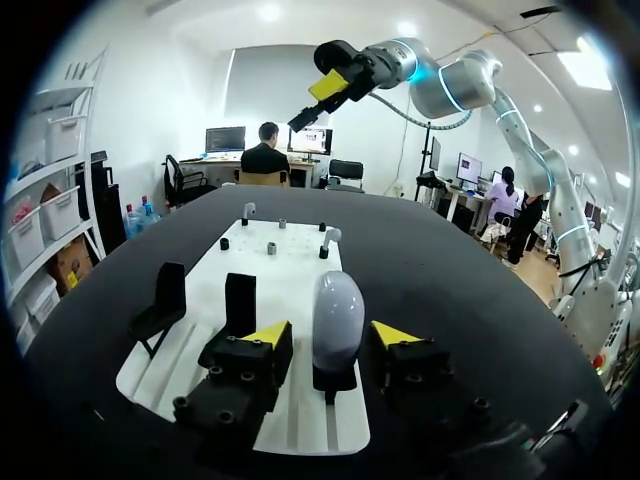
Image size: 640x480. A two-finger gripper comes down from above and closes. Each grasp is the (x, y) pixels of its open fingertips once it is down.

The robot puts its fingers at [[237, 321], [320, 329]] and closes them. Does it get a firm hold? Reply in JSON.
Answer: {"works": false, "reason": "finger_hits_object"}

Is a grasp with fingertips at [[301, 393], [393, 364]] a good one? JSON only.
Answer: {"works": false, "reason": "misses"}

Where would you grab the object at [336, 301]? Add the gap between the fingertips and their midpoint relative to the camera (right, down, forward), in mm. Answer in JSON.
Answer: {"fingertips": [[289, 343], [375, 339]], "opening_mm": 45, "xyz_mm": [2, 49, 98]}

